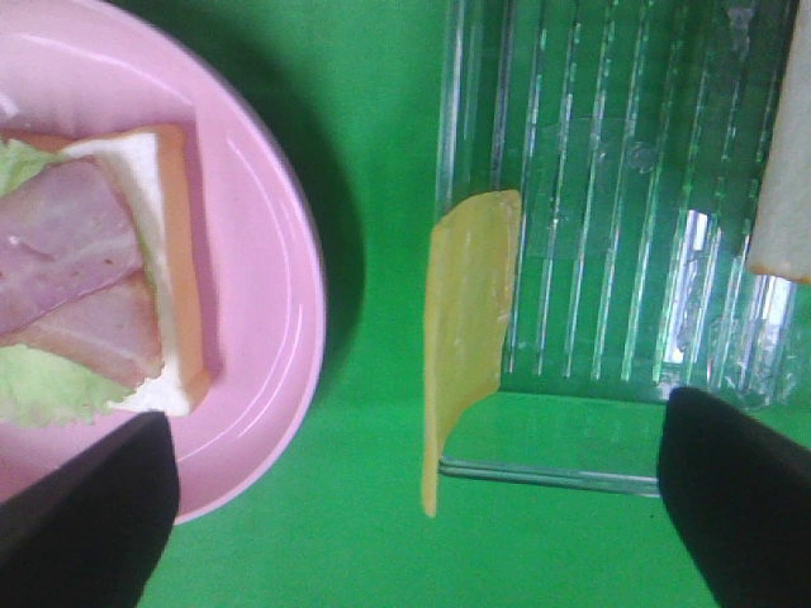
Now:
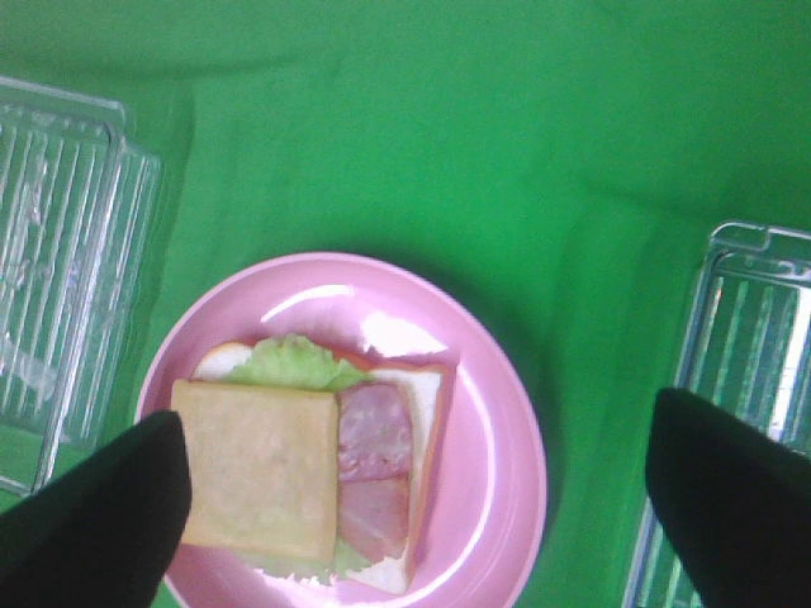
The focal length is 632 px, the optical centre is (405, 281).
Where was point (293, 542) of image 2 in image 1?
[38, 384]
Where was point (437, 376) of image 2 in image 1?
[150, 138]
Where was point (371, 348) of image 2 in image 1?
[77, 122]
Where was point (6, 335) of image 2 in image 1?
out of view
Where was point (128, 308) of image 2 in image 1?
out of view
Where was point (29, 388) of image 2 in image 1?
out of view
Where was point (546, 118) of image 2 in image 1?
out of view
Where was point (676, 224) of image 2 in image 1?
out of view
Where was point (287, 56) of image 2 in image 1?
out of view
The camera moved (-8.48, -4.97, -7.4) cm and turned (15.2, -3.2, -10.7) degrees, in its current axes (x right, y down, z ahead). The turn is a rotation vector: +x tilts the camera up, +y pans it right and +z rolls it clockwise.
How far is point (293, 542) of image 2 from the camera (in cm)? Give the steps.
Match in image 1: (38, 384)
Lens distortion: small
Corrected for the turn = (38, 384) rotated by (-15.2, 3.2, 10.7) degrees = (33, 489)
Parallax in x = 33 - 293 = -260 px
Pixels from centre = 33 - 405 = -372 px
Depth = (focal length × move right - pixels from centre × move ahead) / parallax = (632 × (-8.48) - (-372) × (-7.4)) / (-260) = (-5359.36 - 2752.8) / (-260) = -8112.16 / (-260) = 31.2 cm
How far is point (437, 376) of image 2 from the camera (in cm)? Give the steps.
Match in image 1: (150, 138)
Lens distortion: small
Corrected for the turn = (150, 138) rotated by (-15.2, 3.2, 10.7) degrees = (212, 269)
Parallax in x = 212 - 437 = -225 px
Pixels from centre = 212 - 405 = -193 px
Depth = (focal length × move right - pixels from centre × move ahead) / parallax = (632 × (-8.48) - (-193) × (-7.4)) / (-225) = (-5359.36 - 1428.2) / (-225) = -6787.56 / (-225) = 30.2 cm
